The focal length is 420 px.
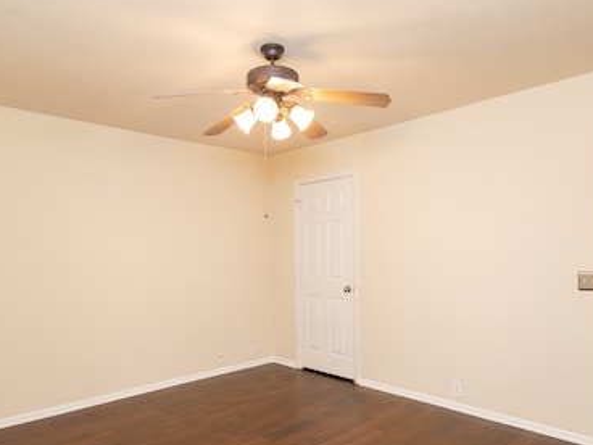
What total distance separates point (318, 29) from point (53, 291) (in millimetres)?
3041

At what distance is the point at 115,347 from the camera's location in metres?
3.96

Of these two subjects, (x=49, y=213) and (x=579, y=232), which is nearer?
(x=579, y=232)

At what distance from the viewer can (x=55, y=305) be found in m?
3.66

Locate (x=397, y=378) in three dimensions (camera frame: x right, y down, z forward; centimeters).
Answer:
(97, 151, 396)

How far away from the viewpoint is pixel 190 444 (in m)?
2.97

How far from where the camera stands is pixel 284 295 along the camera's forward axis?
17.0ft

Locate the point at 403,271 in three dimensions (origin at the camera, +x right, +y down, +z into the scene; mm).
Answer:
(1020, 483, 3996)

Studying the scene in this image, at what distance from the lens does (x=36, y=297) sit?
3.56 metres

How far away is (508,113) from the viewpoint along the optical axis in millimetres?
3374

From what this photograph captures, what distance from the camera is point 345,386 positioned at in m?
4.21

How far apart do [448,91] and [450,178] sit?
0.76 meters

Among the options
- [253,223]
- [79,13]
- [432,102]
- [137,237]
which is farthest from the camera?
[253,223]

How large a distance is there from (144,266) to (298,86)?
2.71 metres

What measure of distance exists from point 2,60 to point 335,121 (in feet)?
8.34

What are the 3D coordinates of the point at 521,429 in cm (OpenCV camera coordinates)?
(172, 159, 309)

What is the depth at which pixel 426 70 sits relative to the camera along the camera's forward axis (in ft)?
9.51

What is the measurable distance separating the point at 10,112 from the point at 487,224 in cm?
397

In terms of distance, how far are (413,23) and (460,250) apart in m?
1.97

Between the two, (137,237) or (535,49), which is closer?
(535,49)

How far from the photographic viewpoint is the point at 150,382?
4.15 m

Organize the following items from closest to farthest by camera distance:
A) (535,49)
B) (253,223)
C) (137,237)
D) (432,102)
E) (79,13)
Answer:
(79,13) → (535,49) → (432,102) → (137,237) → (253,223)

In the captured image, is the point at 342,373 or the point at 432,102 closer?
the point at 432,102
